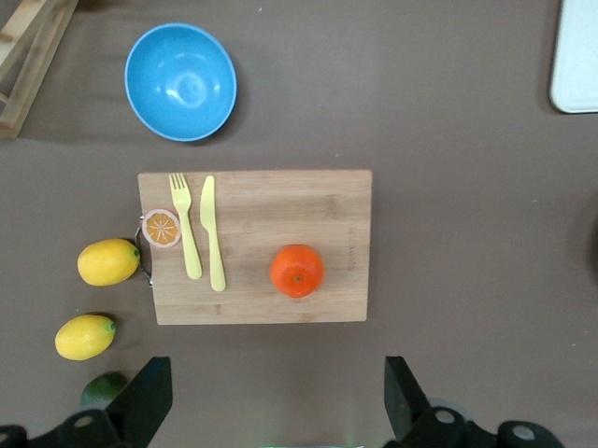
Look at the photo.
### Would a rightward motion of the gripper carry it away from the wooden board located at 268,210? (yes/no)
yes

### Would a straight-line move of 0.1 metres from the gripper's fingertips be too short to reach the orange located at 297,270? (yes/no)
yes

